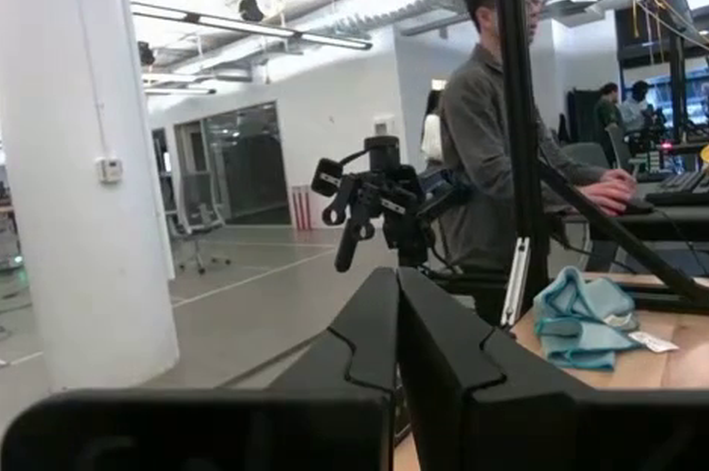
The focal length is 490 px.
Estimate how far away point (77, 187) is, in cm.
239.3
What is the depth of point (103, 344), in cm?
247.0
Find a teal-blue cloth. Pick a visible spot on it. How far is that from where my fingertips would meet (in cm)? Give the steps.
Where the fingertips would meet: pixel (402, 287), depth ≈ 10.9 cm
Teal-blue cloth: pixel (585, 314), depth ≈ 67.8 cm
Ahead = object depth - fingertip depth = 67.8 - 10.9 = 56.9 cm
Right of the fingertips ≈ 30.9 cm
Down from the fingertips ≈ 13.6 cm
Straight-line distance = sqrt(ahead^2 + right^2 + down^2) = sqrt(56.9^2 + 30.9^2 + 13.6^2) = 66.2 cm
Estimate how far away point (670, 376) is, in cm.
53.2
